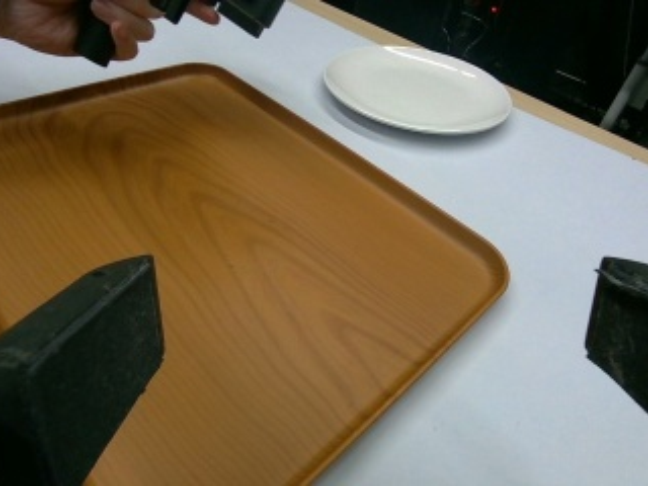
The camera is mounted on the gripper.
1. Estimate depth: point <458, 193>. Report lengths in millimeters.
359 millimeters
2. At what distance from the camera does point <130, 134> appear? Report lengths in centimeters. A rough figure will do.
37 centimeters
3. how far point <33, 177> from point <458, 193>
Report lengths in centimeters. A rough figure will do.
32 centimeters
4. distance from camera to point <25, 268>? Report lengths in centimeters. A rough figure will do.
26 centimeters
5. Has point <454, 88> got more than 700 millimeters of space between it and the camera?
no
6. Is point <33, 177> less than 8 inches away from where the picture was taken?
no
